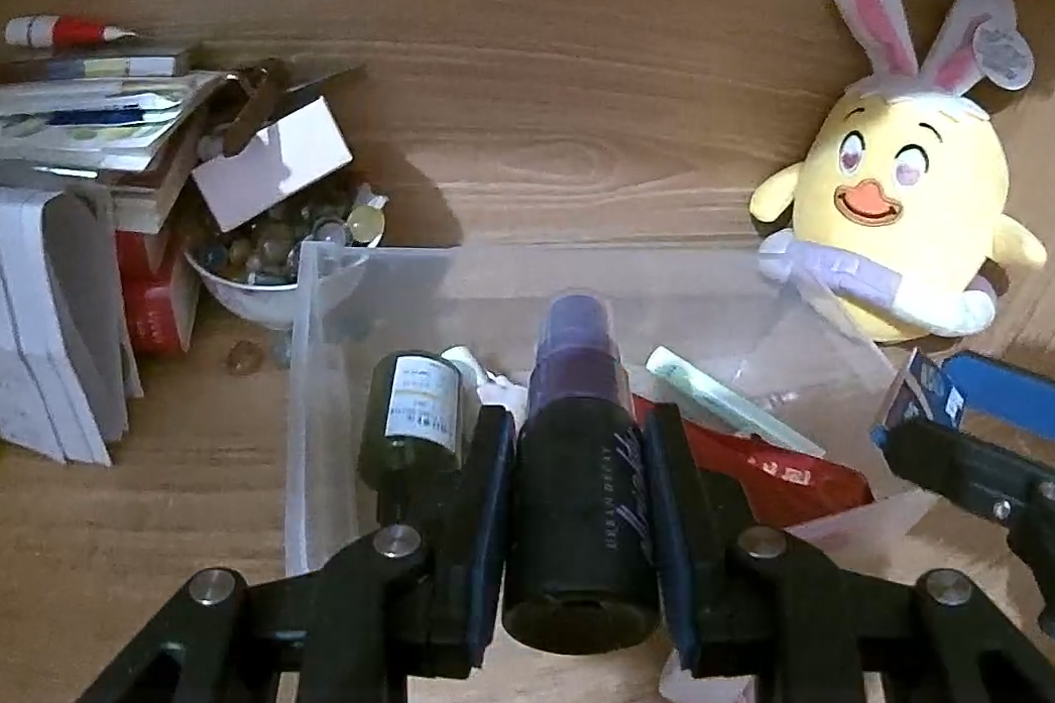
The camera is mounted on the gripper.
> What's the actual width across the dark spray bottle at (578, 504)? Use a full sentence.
Side to side, the width of the dark spray bottle at (578, 504) is about 2.3 centimetres.
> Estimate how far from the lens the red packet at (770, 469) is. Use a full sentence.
The camera is separated from the red packet at (770, 469) by 23.2 centimetres.
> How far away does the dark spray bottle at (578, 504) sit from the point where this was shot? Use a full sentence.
The camera sees the dark spray bottle at (578, 504) at a depth of 9.3 centimetres.
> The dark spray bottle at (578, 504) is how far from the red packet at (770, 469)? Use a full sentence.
The distance of the red packet at (770, 469) from the dark spray bottle at (578, 504) is about 16.4 centimetres.
